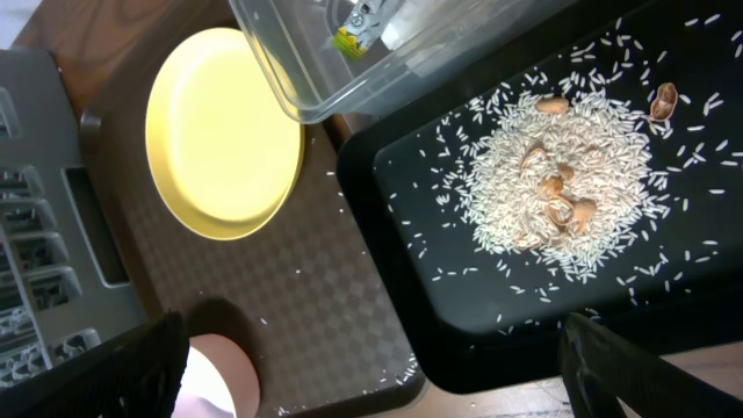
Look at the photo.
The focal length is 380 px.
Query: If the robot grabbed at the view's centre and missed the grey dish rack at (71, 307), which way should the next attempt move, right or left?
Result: left
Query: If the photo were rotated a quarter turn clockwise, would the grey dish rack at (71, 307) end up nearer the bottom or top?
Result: top
